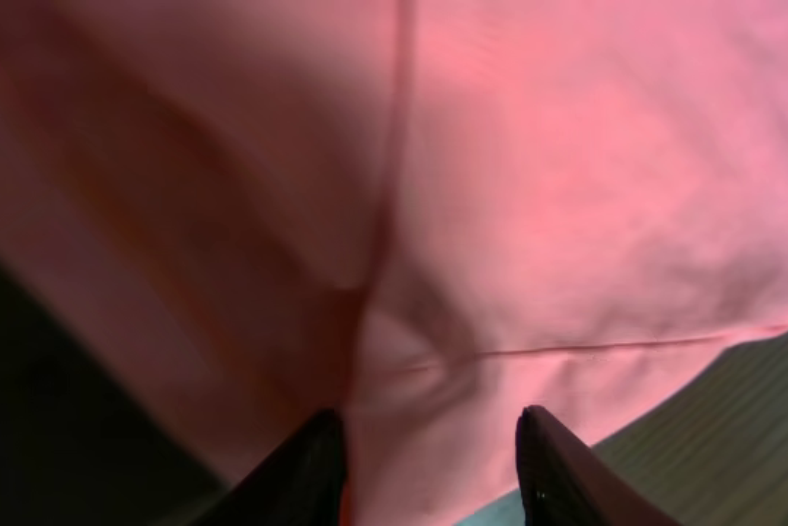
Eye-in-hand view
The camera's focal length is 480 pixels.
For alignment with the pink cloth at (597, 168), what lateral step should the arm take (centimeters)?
About 4.2 centimeters right, I think.
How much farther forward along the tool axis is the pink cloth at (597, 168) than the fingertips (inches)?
1.8 inches.
